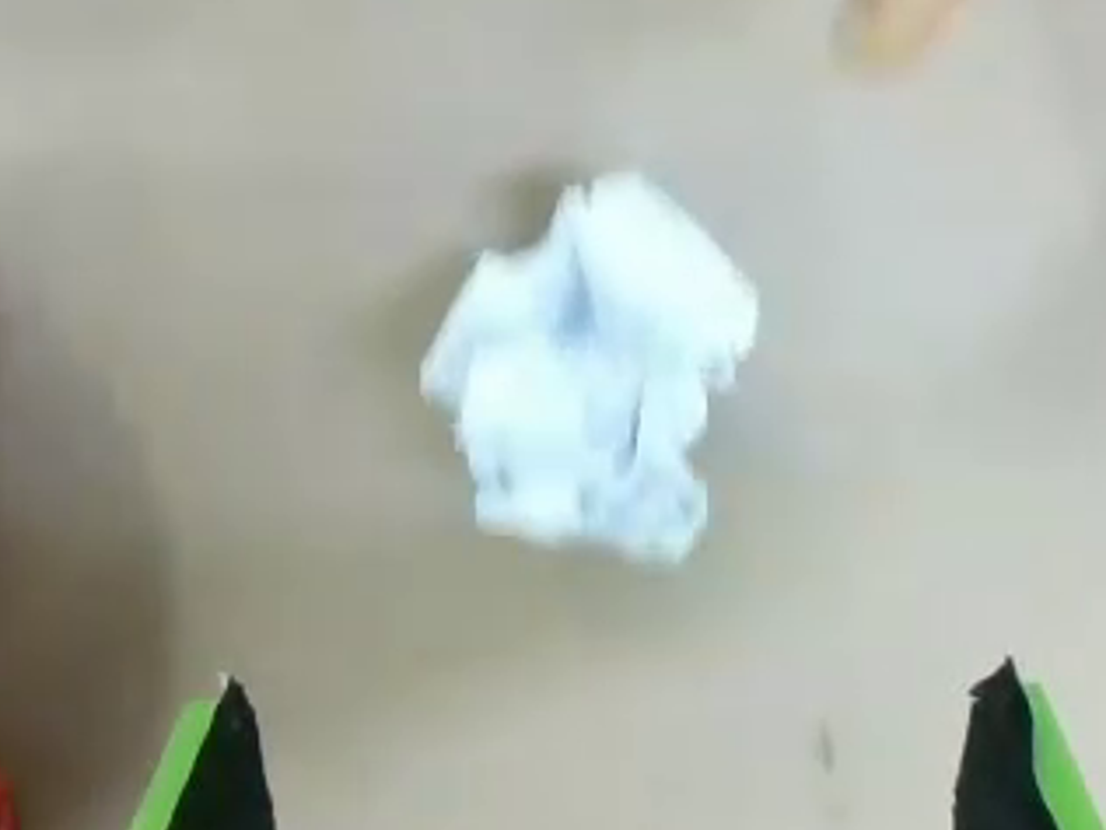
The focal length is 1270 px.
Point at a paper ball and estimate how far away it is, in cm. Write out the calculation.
Location: (593, 407)
Endpoints: (538, 540), (635, 174)
Span in the image = √((635 − 538)² + (540 − 174)²) = 379 px
Physical span ≈ 5.8 cm
Distance = focal length × physical span ÷ span in the image = 1270 × 5.8 ÷ 379 = 19.4 cm
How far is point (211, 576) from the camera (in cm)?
21.6
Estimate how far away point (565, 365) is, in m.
0.185
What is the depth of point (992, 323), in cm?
23.0
